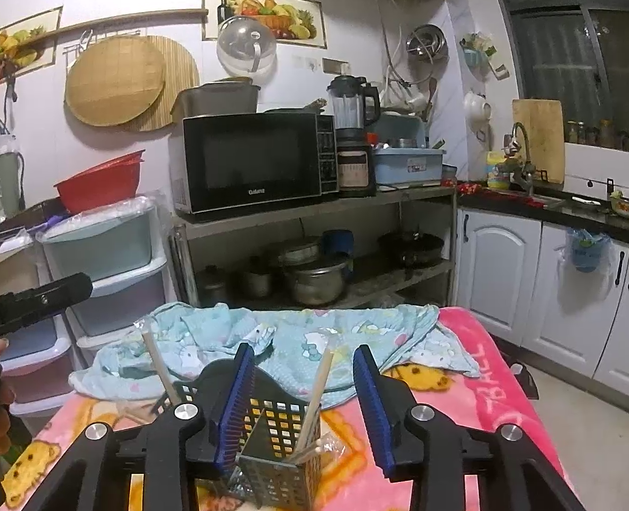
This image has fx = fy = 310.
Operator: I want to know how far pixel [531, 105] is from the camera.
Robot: 4.1 ft
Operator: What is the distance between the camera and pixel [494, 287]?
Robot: 4.0 ft
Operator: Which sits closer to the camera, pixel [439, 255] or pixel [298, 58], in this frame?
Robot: pixel [298, 58]
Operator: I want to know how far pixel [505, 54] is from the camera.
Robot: 4.2 ft
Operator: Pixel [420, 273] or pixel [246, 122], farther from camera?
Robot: pixel [420, 273]
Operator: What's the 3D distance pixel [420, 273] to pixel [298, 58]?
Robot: 3.6 ft
